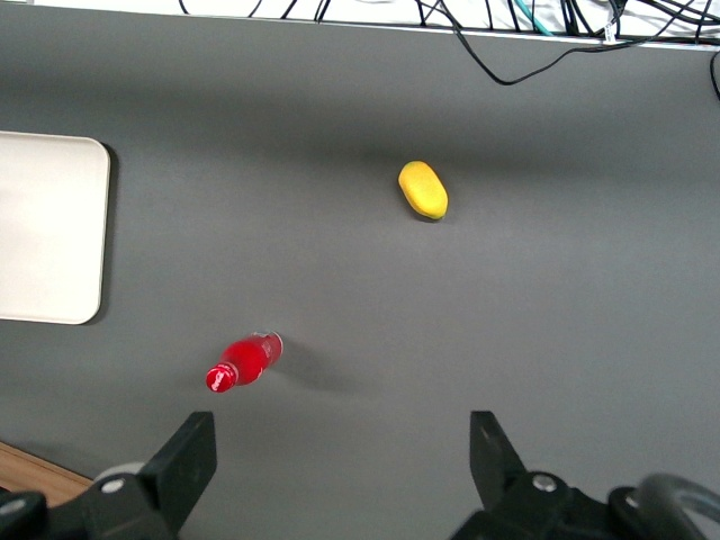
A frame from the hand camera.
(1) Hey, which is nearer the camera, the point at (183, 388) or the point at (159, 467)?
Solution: the point at (159, 467)
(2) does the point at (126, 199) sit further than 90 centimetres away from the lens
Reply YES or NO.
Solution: NO
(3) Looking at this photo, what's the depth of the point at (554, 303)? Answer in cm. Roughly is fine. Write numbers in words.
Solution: sixty-two centimetres
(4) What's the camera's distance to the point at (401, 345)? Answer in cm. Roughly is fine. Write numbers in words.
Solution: sixty-three centimetres
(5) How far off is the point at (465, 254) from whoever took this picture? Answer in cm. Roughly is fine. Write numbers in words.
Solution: sixty-three centimetres
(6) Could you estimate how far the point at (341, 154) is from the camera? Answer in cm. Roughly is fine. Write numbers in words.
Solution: sixty-three centimetres
